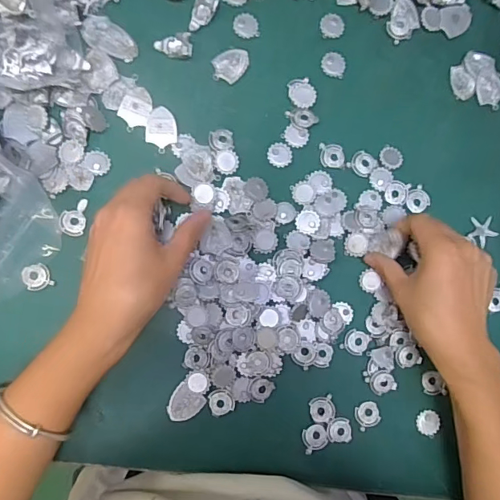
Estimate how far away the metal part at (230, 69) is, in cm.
40.2
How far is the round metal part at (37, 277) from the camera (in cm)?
37.9
